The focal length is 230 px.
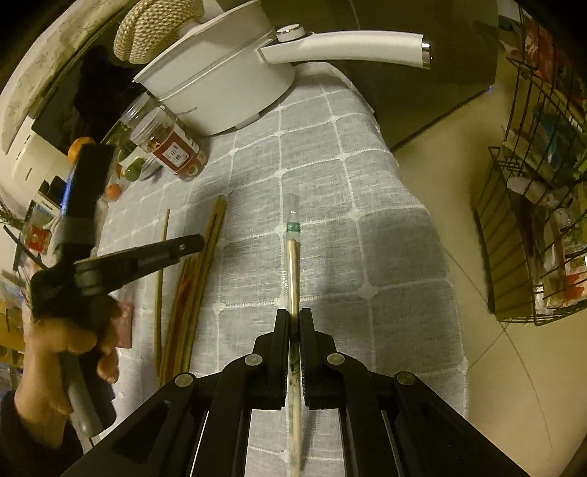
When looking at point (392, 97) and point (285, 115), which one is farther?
point (392, 97)

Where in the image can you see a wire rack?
(531, 219)

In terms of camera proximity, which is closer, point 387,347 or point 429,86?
point 387,347

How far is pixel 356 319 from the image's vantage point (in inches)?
6.34

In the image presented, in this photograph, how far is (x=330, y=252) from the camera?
18.7 cm

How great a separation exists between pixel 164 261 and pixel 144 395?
0.232 metres

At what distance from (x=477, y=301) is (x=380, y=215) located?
15.24 inches

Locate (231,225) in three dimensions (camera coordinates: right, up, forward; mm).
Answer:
(-70, 36, 239)

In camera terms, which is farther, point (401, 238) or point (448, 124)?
point (448, 124)

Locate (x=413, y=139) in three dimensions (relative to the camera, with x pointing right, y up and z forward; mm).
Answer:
(350, 349, 534)

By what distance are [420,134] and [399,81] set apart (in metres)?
0.241

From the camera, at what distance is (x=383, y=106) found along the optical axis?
1.294 feet

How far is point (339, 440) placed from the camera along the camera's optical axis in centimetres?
12.9

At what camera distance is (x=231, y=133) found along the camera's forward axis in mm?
301

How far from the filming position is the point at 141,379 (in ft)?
0.716

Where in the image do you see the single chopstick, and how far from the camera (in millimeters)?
[160,278], 255 millimeters

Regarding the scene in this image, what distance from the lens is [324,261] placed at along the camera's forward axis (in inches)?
7.35

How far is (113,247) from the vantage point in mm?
339

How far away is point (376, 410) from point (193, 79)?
1.124 feet

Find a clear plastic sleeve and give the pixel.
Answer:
(292, 264)
